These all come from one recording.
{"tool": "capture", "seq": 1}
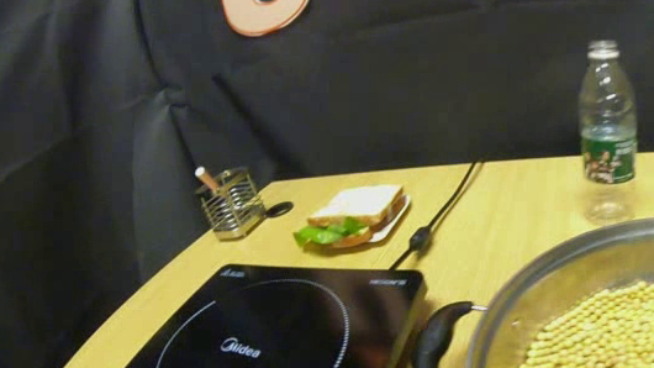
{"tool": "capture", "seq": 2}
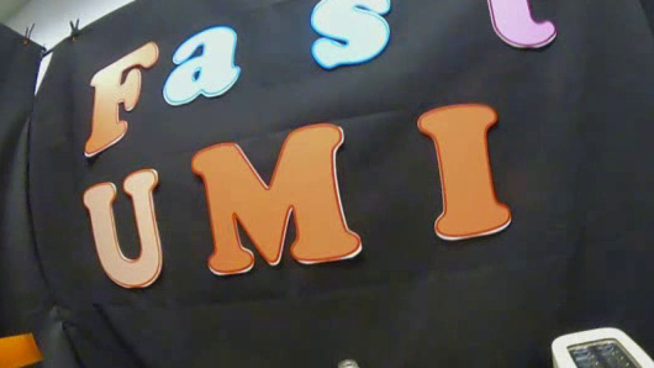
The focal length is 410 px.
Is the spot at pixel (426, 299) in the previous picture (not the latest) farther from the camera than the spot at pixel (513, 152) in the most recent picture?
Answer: Nope.
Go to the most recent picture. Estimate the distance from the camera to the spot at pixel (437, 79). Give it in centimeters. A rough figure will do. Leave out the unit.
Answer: 80
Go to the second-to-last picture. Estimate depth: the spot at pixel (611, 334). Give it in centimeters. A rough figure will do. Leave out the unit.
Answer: 20
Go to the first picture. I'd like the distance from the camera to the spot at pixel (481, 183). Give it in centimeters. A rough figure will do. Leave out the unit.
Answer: 55
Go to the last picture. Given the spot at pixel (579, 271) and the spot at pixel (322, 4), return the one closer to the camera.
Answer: spot at pixel (579, 271)
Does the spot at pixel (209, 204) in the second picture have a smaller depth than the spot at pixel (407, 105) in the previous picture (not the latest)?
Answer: Nope.
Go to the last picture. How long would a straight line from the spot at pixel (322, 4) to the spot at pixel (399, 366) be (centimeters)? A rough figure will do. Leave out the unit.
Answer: 99
